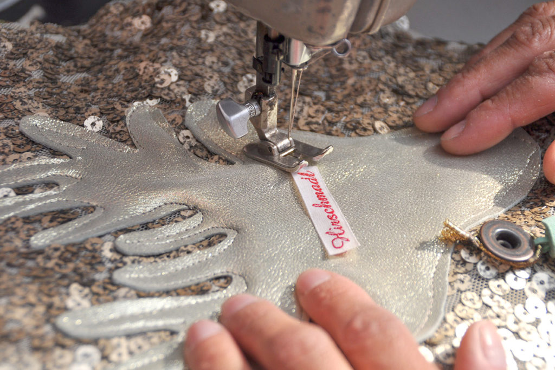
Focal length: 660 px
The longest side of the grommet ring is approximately 22 mm.
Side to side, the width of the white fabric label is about 11 mm.
